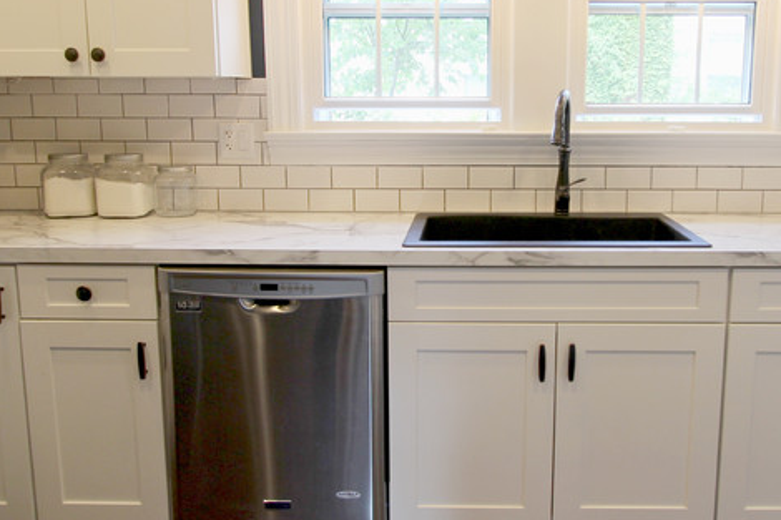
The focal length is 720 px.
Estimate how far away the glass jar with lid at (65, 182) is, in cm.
235.5
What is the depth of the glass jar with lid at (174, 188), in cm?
240.0
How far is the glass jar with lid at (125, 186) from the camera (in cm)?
234.0
